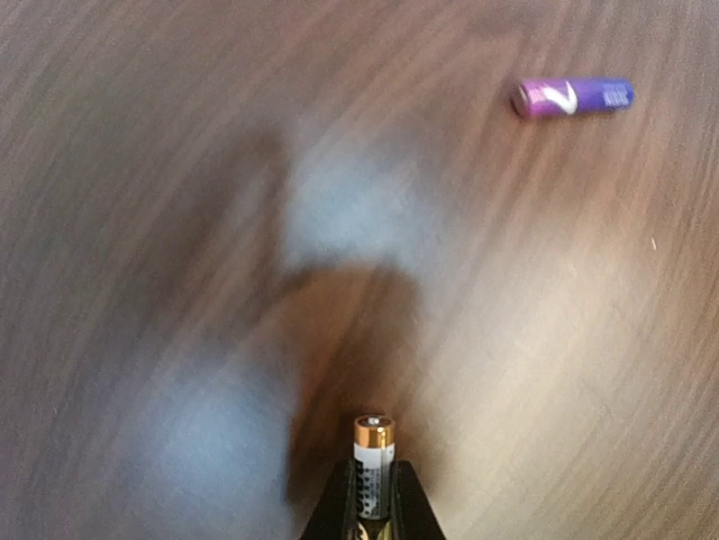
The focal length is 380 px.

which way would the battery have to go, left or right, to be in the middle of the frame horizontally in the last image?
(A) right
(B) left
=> (B) left
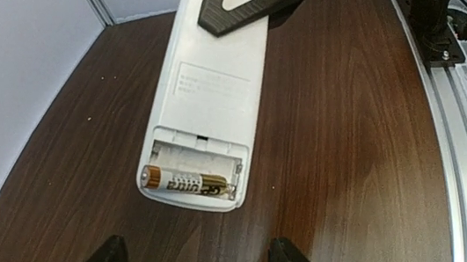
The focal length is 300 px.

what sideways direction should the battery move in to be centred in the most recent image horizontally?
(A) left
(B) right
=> (B) right
